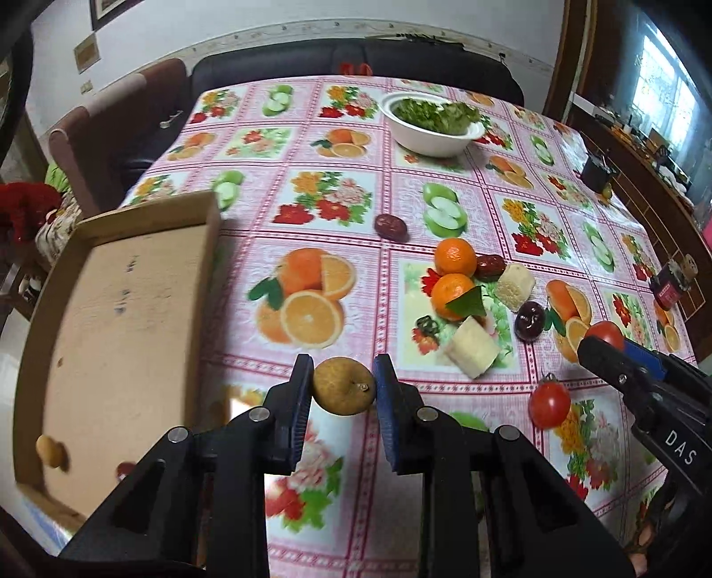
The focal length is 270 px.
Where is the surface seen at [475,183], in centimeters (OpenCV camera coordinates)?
(16.7, -13.6, 29.7)

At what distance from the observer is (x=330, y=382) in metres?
0.104

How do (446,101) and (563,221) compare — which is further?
(446,101)

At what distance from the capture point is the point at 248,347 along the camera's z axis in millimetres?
184

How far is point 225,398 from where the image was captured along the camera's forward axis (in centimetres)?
16.2

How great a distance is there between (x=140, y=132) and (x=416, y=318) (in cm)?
158.8

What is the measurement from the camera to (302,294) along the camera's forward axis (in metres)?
0.210

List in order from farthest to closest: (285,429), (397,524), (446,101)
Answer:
(446,101)
(397,524)
(285,429)

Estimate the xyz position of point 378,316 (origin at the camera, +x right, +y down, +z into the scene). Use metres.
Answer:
(0.026, 0.018, 0.200)

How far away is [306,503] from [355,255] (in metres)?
0.192

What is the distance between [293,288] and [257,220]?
0.309 ft

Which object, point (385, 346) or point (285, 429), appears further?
point (385, 346)

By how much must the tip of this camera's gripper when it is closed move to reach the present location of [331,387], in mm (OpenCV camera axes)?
(-4, 3, -28)

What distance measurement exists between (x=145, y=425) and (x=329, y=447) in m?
0.131

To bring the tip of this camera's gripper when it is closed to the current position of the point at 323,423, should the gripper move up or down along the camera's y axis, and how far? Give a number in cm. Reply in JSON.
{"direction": "down", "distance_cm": 4.7}

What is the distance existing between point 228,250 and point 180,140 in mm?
327

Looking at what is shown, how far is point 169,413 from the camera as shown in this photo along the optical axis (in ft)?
0.482

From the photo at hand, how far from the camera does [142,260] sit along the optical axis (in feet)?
0.727

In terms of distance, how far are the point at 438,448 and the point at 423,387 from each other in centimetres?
11.1

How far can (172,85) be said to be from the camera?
1040 mm

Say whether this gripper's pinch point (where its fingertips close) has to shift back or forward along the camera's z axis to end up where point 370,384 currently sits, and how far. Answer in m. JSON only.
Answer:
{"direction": "back", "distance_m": 0.025}

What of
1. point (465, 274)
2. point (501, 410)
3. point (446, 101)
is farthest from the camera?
point (446, 101)

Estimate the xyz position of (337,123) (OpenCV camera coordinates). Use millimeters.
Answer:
(-9, -261, 370)

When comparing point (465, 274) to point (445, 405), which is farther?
point (465, 274)

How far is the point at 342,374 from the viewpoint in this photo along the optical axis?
105 millimetres

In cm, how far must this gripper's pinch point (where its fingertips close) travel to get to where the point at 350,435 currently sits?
5.8

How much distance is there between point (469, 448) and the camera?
0.065 m
